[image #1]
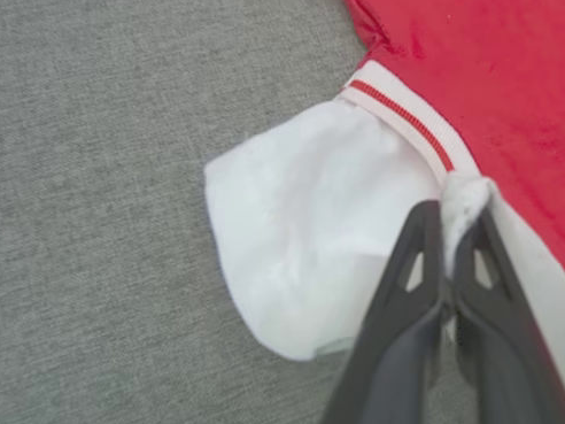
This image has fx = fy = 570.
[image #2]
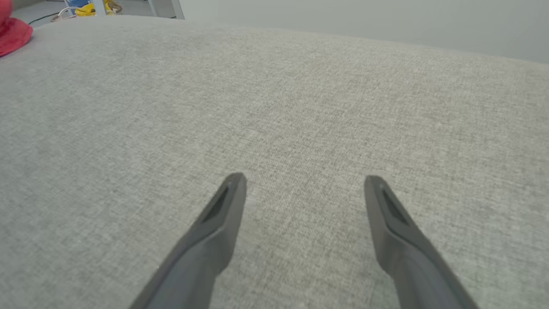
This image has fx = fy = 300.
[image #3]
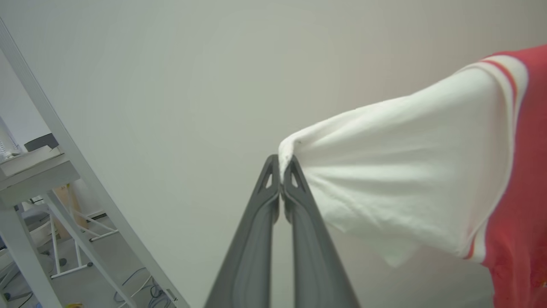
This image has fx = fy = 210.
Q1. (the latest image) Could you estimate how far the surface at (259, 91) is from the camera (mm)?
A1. 317

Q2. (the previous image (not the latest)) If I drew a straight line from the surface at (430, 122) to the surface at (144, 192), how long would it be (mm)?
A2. 146

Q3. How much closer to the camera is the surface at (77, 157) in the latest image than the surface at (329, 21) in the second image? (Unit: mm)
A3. 251

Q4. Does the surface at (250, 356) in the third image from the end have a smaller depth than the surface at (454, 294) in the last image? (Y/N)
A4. Y

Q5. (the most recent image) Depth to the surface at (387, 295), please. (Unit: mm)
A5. 360

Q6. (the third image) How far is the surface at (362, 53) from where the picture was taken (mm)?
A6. 293

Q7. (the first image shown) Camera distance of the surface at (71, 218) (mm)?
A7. 181

